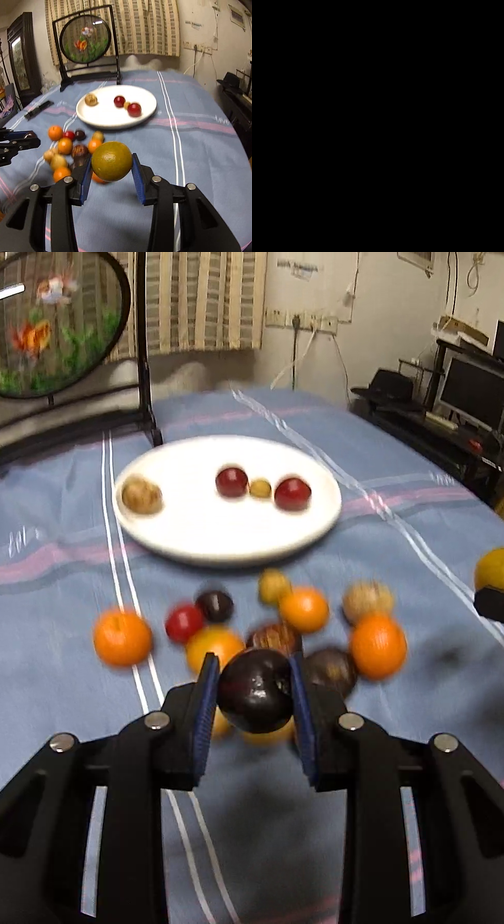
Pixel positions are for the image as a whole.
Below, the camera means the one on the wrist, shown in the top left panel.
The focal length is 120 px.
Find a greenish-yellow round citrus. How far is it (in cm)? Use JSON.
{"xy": [112, 161], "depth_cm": 9.5}
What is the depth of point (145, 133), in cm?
28.5
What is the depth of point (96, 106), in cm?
41.3
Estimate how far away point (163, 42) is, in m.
0.772
